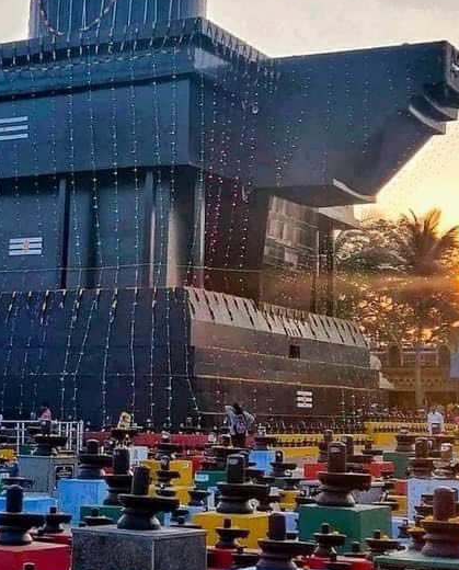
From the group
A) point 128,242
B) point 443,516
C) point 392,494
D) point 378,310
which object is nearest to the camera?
point 443,516

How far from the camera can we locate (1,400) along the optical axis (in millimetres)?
35668

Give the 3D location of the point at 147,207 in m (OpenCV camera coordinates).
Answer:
(-2.93, -2.76, 38.77)

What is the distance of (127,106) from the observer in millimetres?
38541

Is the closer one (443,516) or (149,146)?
(443,516)

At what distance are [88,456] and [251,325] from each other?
25.1 m

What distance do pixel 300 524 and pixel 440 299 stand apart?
169ft

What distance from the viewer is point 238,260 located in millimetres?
44312

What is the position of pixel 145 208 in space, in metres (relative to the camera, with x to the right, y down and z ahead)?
(-3.02, -2.73, 38.89)

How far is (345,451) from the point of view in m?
10.4

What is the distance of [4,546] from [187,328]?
83.1 ft

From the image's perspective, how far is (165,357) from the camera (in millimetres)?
33452

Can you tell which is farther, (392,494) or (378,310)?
(378,310)

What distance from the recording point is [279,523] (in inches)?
309

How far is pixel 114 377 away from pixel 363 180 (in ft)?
49.1

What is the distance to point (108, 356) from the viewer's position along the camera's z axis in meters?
34.5

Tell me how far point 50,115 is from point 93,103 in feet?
6.63

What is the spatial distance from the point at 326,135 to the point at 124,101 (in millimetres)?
7602

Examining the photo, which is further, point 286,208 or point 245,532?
point 286,208

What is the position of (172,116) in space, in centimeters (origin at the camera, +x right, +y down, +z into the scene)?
(-197, -581, 3756)

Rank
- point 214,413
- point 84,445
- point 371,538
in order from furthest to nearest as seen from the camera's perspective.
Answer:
point 214,413, point 84,445, point 371,538

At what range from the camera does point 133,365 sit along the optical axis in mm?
33811

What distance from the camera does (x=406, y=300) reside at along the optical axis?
200ft
